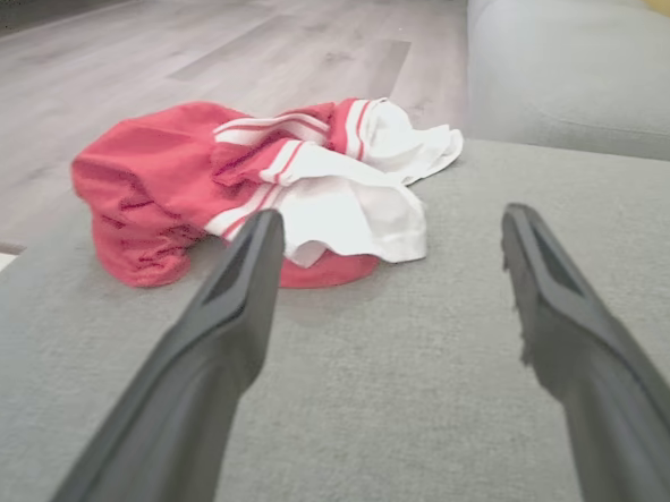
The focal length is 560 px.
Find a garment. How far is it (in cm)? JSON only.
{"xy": [191, 166], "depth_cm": 34.2}
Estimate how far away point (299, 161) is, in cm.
34.7
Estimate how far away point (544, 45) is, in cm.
102.1
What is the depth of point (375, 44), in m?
2.487
